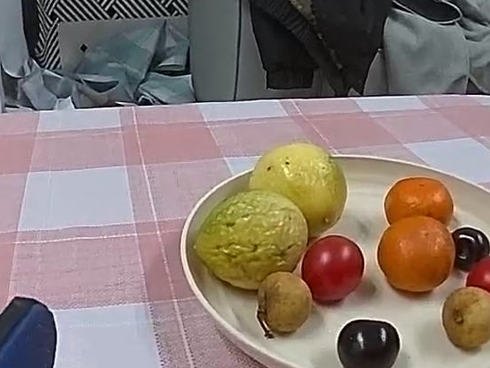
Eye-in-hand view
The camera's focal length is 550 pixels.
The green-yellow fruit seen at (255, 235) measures 2 inches across.
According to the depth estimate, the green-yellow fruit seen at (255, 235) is 10 inches from the camera.
